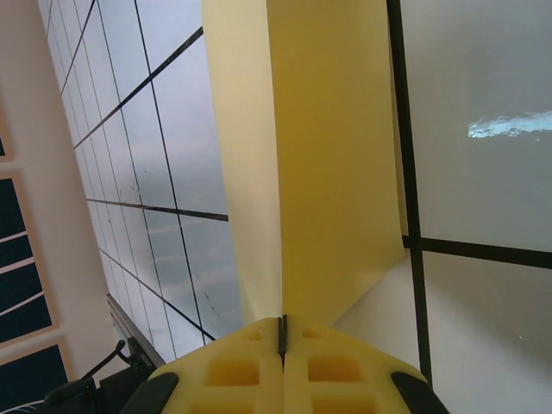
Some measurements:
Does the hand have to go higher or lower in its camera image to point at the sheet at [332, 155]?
up
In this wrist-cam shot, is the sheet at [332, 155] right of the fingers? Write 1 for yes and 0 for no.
1
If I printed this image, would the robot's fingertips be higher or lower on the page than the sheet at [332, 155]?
lower
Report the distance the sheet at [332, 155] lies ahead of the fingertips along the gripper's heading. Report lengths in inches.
0.7
